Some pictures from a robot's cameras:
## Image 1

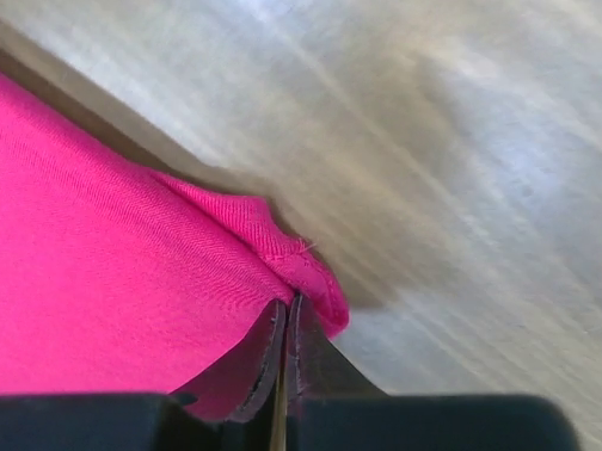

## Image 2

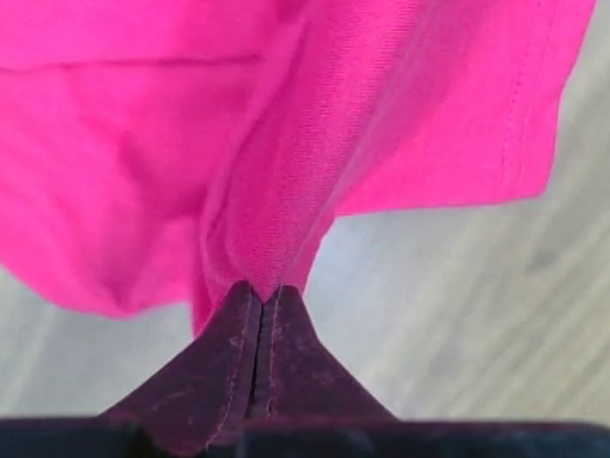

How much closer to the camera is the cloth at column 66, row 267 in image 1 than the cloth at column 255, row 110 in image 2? 2.0 in
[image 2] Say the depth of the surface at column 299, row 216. approximately 6.0 in
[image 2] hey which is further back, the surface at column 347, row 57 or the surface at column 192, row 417 the surface at column 347, row 57
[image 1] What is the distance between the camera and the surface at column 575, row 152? approximately 5.1 in
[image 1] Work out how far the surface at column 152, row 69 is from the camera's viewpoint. approximately 5.3 in
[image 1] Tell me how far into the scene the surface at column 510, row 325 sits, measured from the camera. approximately 5.9 in
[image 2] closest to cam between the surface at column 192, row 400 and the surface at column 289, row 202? the surface at column 192, row 400
